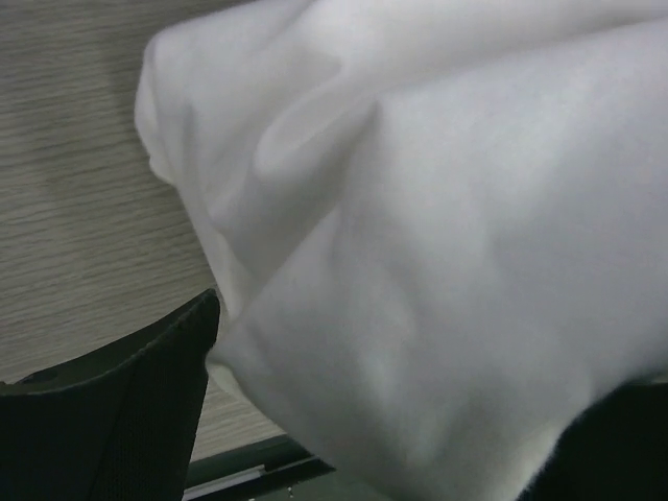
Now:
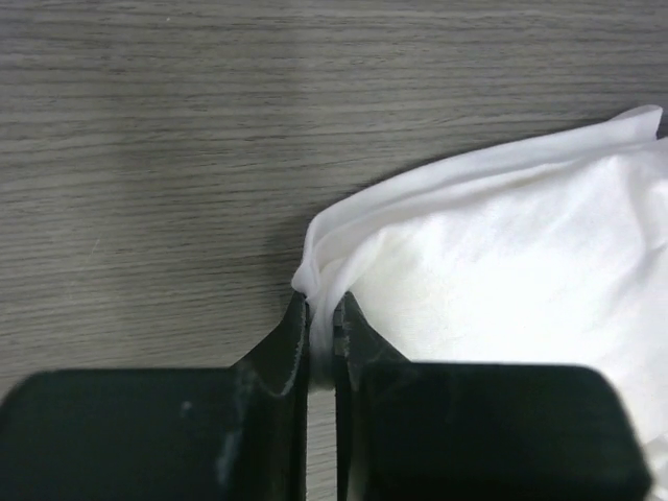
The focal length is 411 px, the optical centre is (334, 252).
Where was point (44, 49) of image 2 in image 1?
out of view
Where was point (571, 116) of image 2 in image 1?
out of view
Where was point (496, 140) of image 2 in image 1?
out of view
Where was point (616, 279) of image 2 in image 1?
out of view
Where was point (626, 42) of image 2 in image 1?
out of view
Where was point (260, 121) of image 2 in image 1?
out of view
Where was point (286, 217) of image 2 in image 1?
out of view
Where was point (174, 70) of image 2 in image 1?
out of view
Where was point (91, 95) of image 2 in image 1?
out of view
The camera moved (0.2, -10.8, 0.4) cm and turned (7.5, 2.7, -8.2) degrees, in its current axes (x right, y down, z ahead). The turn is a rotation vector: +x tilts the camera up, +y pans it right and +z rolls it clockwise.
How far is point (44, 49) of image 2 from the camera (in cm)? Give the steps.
Same point in image 1: out of view, so can't triangulate
Depth by eye ≈ 11.5 cm
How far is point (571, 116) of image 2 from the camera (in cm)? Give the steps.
Same point in image 1: out of view, so can't triangulate
Depth by eye ≈ 16.2 cm
